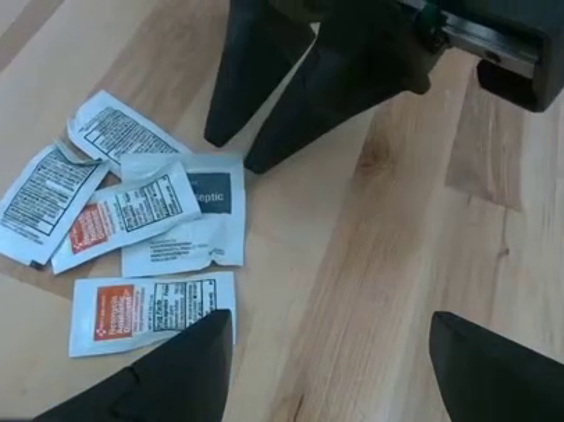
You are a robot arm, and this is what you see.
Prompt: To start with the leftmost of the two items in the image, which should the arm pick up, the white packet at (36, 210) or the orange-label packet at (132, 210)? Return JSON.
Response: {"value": "the white packet"}

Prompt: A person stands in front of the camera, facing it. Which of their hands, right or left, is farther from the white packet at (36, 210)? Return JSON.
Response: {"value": "left"}

